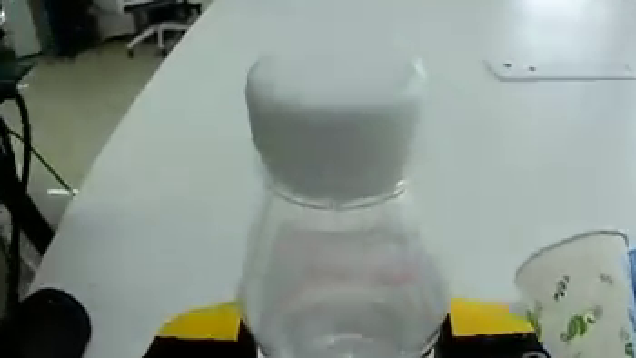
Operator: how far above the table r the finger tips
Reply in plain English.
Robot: The drop is 3 inches.
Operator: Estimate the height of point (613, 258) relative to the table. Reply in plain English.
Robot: It's 3 inches up.
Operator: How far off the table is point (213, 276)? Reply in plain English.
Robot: Its height is 0 inches.
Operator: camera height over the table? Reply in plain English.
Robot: It's 8 inches up.
